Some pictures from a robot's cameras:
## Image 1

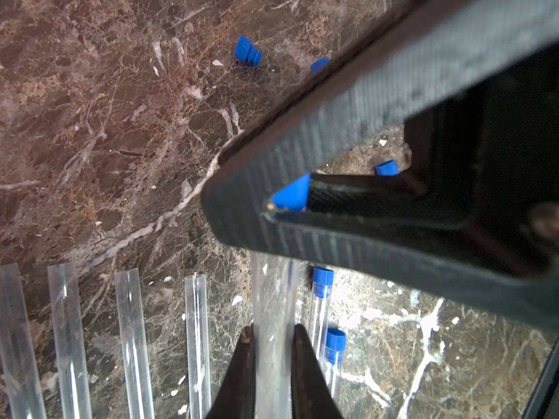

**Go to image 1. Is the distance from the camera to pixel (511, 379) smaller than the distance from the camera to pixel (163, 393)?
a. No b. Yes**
a. No

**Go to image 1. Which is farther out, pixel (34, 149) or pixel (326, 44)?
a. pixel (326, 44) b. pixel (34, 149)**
a. pixel (326, 44)

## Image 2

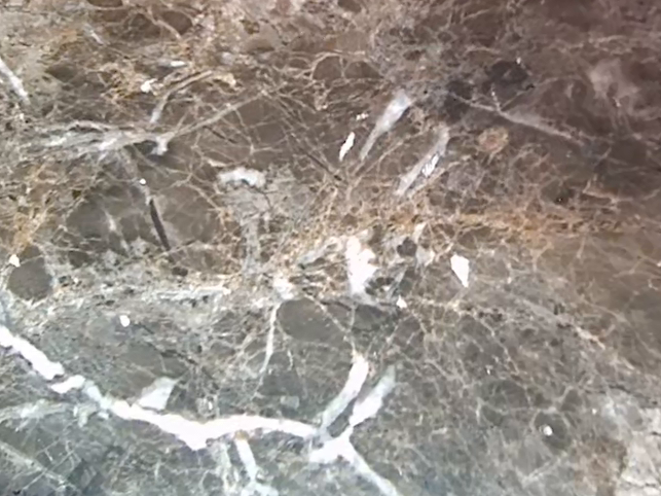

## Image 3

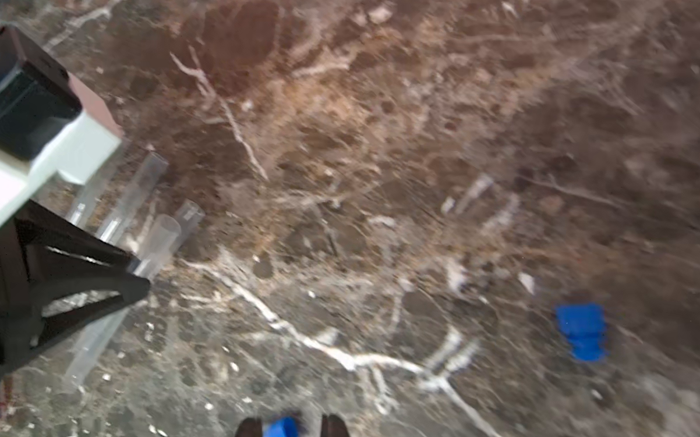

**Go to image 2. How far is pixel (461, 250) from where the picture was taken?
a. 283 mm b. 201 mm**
b. 201 mm

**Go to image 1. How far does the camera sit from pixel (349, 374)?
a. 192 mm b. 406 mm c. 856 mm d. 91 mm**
a. 192 mm

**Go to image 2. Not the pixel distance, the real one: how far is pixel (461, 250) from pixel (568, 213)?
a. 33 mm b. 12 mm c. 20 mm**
a. 33 mm

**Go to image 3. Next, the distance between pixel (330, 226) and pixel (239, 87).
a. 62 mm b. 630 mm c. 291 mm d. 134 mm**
d. 134 mm

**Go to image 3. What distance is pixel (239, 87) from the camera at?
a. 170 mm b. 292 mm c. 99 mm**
b. 292 mm

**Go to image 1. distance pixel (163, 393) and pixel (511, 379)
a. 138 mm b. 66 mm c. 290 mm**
c. 290 mm

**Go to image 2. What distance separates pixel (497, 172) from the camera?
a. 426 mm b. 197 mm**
b. 197 mm

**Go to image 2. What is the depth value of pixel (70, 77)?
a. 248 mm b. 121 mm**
a. 248 mm

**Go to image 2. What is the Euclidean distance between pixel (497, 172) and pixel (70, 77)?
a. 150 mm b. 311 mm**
a. 150 mm

